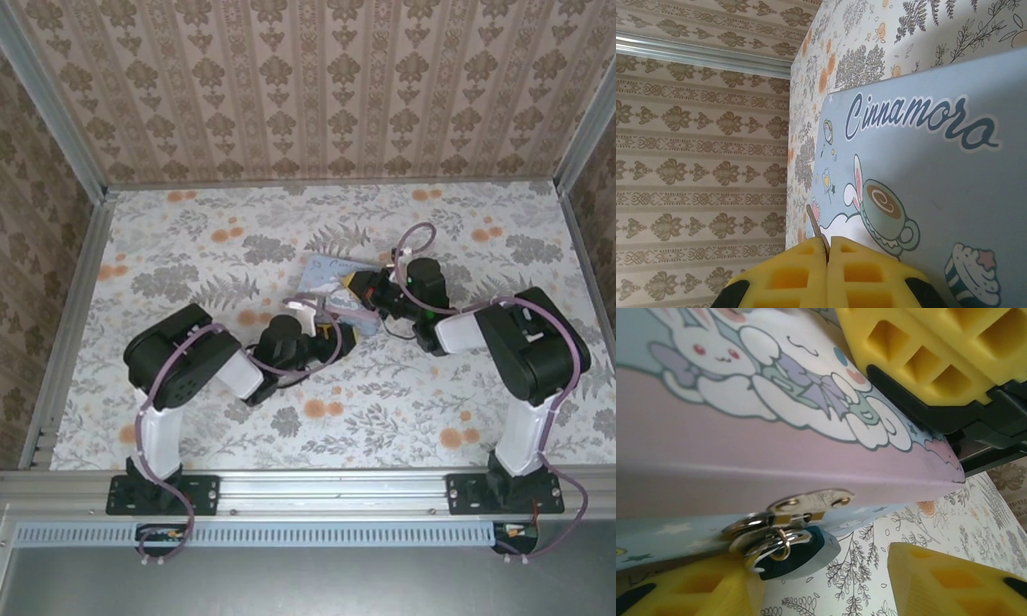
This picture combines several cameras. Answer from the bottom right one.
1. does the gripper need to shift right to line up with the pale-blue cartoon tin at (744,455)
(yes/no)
No
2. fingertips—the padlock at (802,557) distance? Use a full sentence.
Right now, the padlock at (802,557) is 16 mm from the gripper tips.
